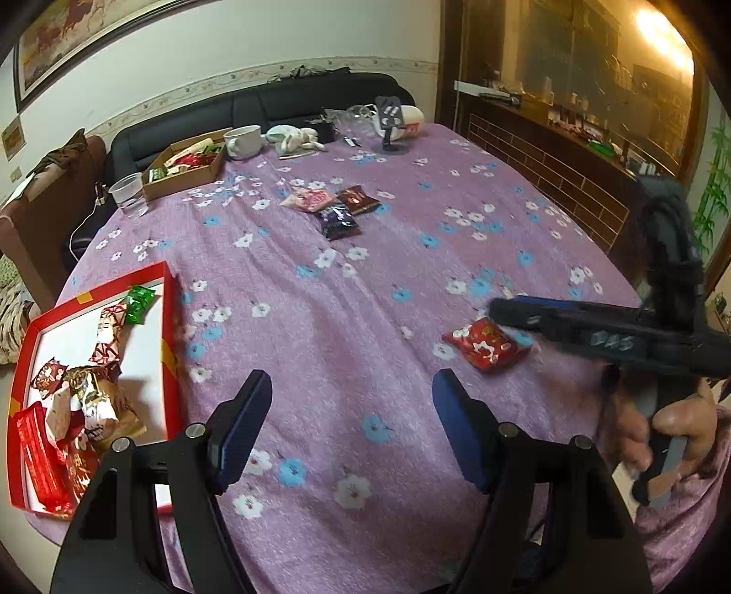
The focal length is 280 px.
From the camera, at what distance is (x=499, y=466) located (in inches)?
2.39

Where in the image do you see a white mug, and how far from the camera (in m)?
[244, 140], 0.507 m

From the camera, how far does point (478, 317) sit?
9.86 inches

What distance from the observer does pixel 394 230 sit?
34.5 cm

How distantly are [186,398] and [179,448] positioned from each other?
0.158 metres

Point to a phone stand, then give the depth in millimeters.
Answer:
[390, 122], 510 millimeters

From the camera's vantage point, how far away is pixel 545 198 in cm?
41.4

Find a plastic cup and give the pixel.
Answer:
(128,193)

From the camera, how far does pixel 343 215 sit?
1.098ft

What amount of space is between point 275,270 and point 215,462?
0.815 feet

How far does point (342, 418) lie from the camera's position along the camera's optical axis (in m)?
0.189

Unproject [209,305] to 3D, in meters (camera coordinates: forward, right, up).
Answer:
(0.265, -0.147, -0.006)

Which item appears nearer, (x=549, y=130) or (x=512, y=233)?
(x=512, y=233)

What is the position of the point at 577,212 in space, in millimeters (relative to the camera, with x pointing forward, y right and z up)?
(743, 821, 315)

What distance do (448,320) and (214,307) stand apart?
0.230m

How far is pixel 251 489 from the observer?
149mm

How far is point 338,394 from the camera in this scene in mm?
203

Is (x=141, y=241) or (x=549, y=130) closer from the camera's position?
(x=141, y=241)

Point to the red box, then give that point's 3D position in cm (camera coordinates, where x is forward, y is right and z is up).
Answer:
[166, 319], at (22.6, -17.5, -1.9)

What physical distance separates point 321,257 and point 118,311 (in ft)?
0.777

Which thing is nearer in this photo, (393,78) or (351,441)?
(351,441)
